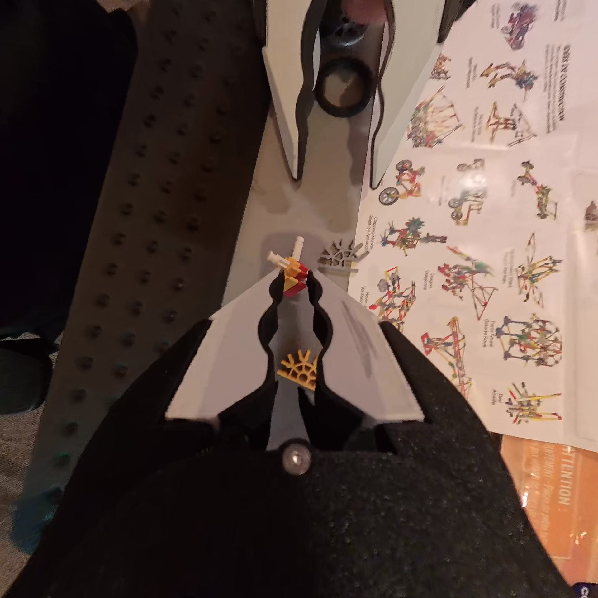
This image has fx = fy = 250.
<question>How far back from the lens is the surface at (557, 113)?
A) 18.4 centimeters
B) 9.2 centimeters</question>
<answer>A</answer>
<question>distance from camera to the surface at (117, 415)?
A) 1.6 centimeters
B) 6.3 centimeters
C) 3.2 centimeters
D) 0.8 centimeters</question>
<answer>B</answer>
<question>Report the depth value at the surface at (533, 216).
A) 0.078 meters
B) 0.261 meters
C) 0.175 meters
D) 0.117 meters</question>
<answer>C</answer>
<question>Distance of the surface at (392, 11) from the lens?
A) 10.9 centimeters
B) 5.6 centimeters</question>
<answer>A</answer>
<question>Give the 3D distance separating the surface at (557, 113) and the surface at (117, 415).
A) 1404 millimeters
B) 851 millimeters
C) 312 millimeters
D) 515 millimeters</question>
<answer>C</answer>
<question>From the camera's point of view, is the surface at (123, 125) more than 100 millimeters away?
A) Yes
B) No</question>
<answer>A</answer>
